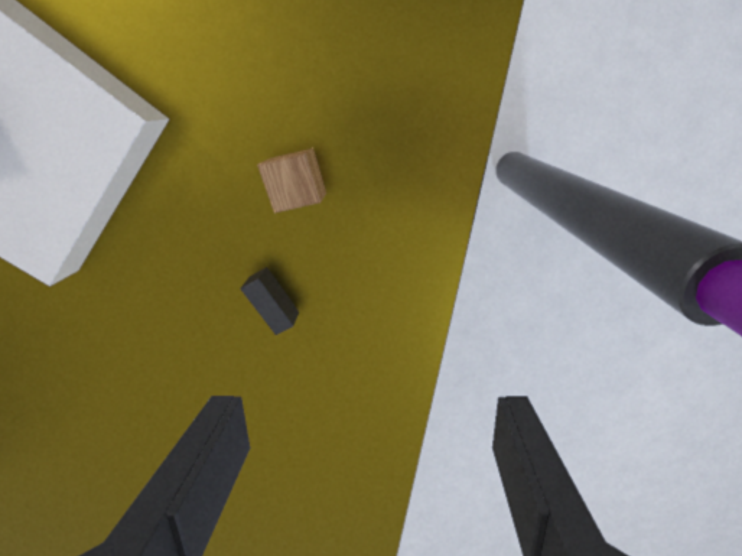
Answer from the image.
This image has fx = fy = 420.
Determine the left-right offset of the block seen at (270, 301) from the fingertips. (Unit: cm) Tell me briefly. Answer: Best guess: 11.1 cm to the left.
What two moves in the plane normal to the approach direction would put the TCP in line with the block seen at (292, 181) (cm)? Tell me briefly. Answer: 7.7 cm to the left and 3.4 cm up.
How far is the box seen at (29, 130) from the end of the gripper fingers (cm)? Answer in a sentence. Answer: It measures 37.0 cm.
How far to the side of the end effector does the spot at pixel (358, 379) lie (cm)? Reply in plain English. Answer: Roughly 3.6 cm to the left for the spot at pixel (358, 379).
